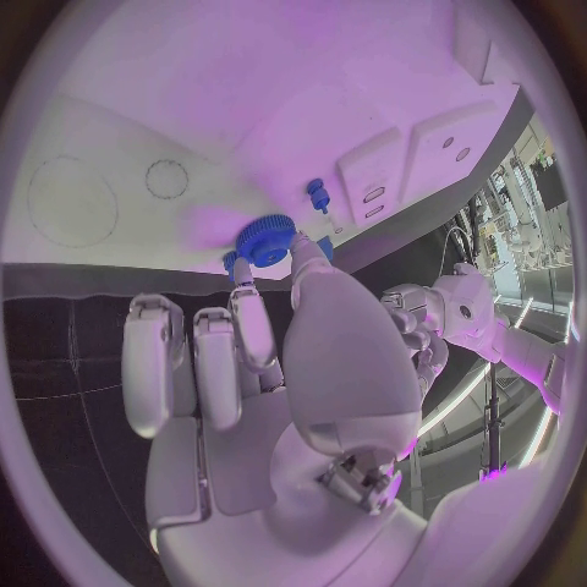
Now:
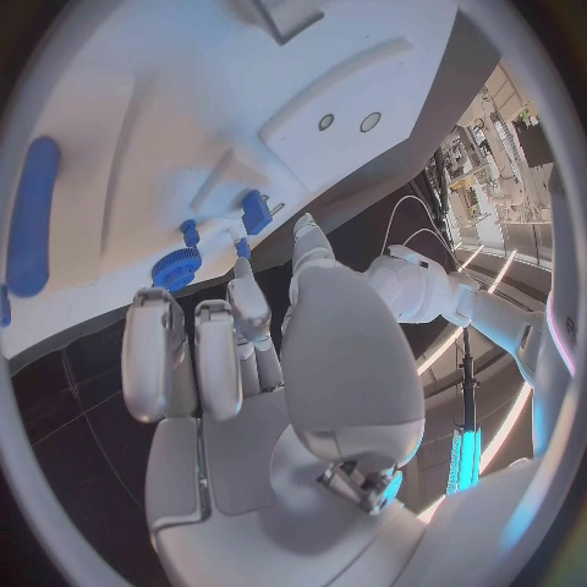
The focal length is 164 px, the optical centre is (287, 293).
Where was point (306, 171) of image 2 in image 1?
[413, 181]
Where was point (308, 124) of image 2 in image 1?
[440, 138]
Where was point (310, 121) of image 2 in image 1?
[442, 136]
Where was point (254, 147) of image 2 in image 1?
[405, 137]
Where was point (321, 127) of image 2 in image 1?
[442, 145]
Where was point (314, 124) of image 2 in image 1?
[442, 140]
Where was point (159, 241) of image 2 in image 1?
[280, 186]
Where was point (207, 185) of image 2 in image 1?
[364, 146]
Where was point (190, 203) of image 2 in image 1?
[338, 157]
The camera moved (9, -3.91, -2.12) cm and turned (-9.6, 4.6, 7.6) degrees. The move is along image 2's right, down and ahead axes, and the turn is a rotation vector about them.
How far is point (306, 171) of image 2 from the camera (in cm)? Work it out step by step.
Same point in image 1: (413, 181)
Lens distortion: too large to triangulate
Depth ≈ 14.0 cm
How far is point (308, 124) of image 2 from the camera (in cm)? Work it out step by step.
Same point in image 1: (440, 138)
Lens distortion: too large to triangulate
Depth ≈ 8.7 cm
